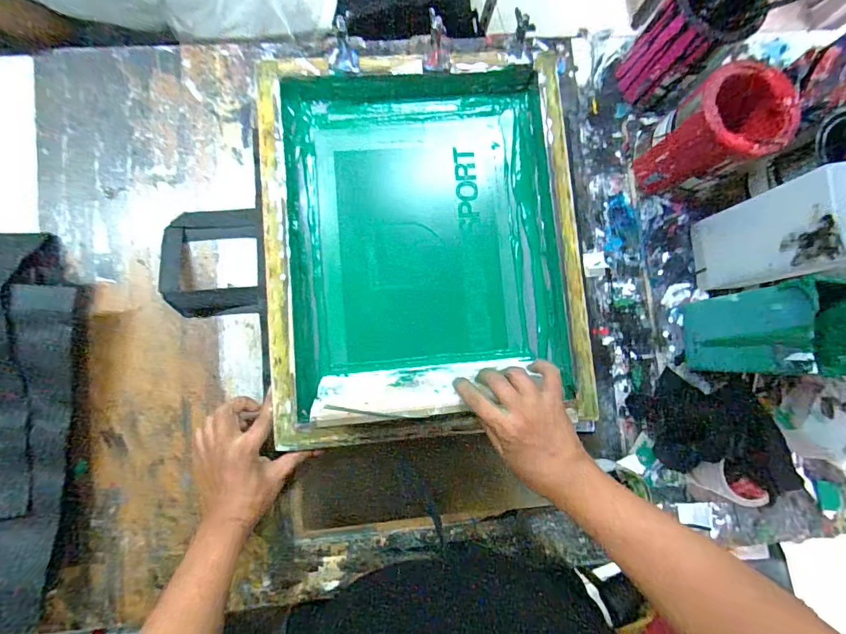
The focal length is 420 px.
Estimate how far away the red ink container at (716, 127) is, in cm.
54.6
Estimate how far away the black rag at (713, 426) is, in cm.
57.6
